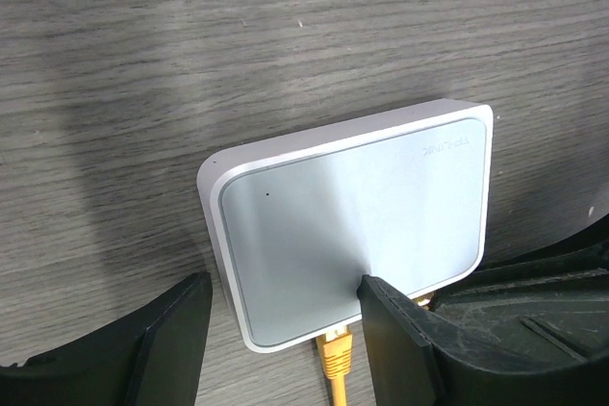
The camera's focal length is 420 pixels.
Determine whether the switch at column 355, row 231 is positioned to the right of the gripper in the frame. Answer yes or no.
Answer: yes
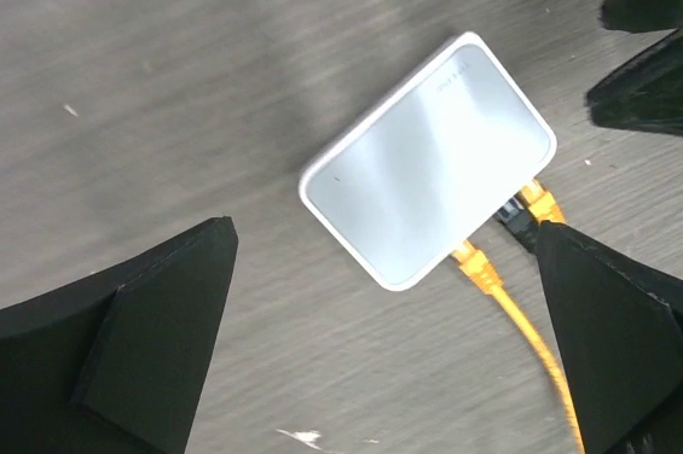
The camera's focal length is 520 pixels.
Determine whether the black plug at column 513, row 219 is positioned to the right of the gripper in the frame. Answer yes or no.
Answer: yes
